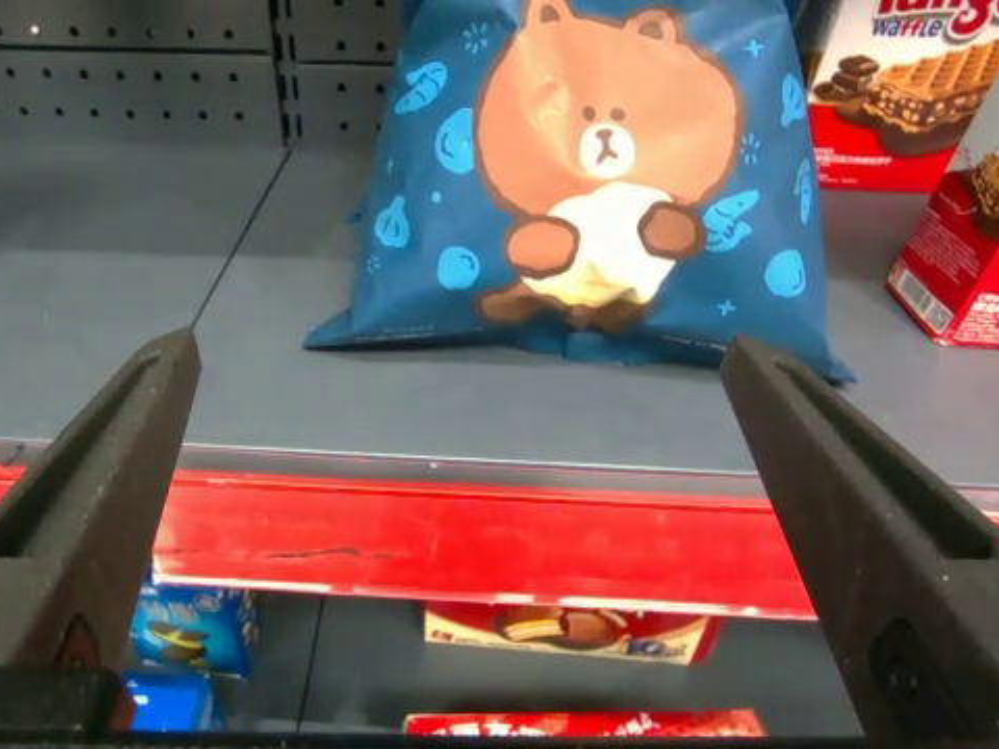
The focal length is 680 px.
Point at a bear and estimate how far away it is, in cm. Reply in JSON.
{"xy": [608, 107], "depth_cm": 22.3}
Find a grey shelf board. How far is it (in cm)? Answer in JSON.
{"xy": [458, 404], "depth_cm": 25.1}
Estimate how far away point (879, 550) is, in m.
0.081
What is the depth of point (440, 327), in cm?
25.8
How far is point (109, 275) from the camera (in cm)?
32.6
